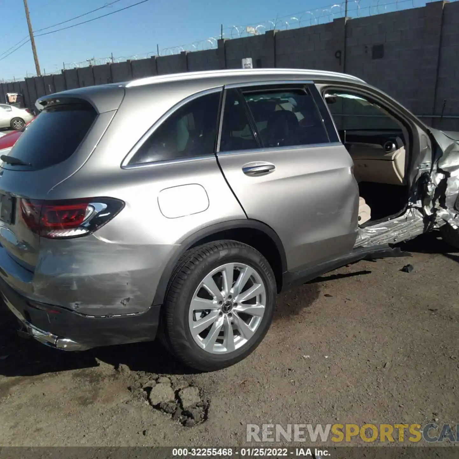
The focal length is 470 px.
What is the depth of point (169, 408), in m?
2.836
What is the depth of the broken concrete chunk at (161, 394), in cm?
294.5
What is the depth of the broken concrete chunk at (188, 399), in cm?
291.8
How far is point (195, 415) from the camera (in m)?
2.771
